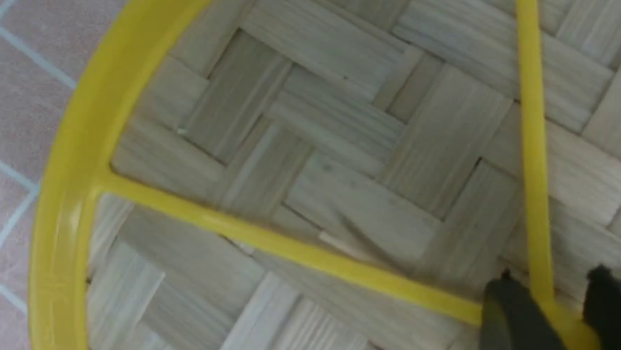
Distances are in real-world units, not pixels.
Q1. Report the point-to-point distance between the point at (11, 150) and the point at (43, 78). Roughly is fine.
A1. 3 cm.

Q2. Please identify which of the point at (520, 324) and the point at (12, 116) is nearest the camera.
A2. The point at (520, 324).

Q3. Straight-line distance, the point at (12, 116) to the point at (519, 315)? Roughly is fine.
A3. 21 cm.

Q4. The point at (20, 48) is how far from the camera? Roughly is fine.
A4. 24 cm.

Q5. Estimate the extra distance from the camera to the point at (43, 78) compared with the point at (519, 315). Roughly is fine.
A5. 15 cm.

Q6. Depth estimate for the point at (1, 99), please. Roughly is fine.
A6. 24 cm.

